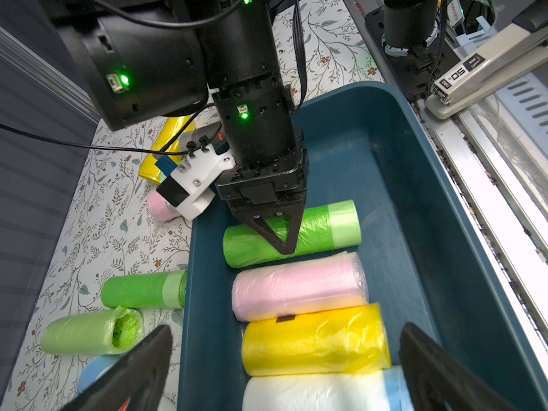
Suppose a pointer is wrongly resting on the stapler seen at column 496, row 60 instead of the white-and-blue roll seen at column 314, row 391. To fix it, should it slide right or left in the picture? -> left
Which arrow key, left or right, moves a cursor on this image from the stapler seen at column 496, row 60 toward the yellow roll seen at column 314, row 341? -> left
